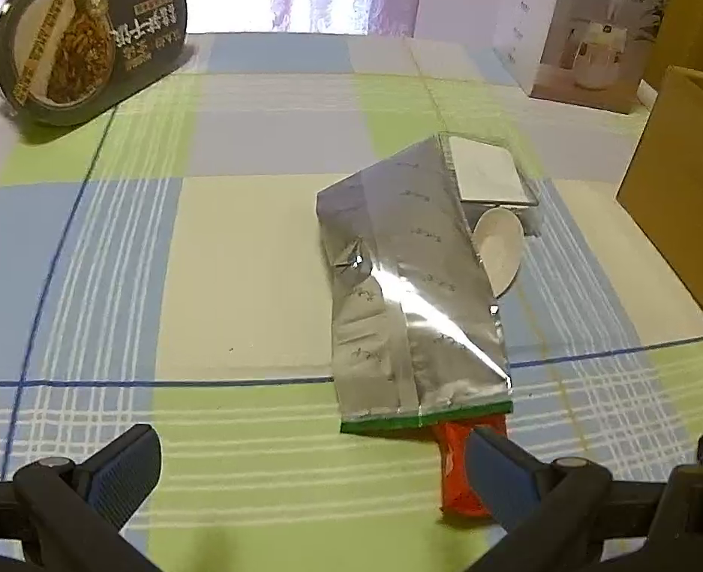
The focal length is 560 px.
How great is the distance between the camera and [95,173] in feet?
1.227

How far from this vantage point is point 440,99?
51.5 cm

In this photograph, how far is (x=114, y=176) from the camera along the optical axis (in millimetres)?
374

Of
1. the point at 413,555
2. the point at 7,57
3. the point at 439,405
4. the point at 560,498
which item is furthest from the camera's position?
the point at 7,57

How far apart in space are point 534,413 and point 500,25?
50.6 cm

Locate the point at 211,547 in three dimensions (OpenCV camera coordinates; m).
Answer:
(-0.057, 0.110, 0.212)

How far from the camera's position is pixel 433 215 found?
29.9cm

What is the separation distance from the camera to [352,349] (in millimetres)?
268

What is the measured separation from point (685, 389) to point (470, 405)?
170 mm

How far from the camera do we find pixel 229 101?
18.22 inches

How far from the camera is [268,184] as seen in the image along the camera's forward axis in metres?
0.387

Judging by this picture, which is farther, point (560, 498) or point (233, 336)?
point (233, 336)

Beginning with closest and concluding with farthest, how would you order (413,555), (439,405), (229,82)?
(413,555) → (439,405) → (229,82)

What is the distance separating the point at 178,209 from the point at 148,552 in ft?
0.738

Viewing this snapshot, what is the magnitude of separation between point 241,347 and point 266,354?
0.046 ft

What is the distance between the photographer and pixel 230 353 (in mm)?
284

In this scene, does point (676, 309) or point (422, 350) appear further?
point (676, 309)

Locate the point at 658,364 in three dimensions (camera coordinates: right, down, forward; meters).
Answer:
(0.196, 0.048, 0.317)

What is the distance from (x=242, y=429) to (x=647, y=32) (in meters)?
0.554

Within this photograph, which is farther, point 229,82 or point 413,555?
point 229,82

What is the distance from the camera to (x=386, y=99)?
19.66 inches

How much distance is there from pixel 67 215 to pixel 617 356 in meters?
0.366

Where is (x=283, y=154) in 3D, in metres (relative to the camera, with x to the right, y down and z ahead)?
(-0.051, -0.100, 0.415)
